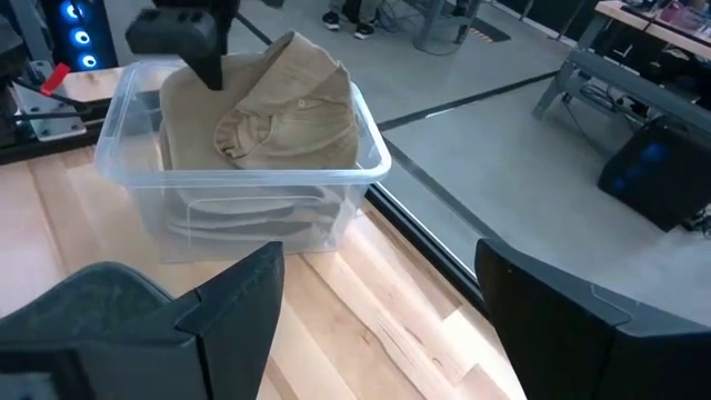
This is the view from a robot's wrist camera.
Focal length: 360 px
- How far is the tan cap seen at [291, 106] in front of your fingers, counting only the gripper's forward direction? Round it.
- about 31 centimetres
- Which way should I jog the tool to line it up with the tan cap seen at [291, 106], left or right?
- left
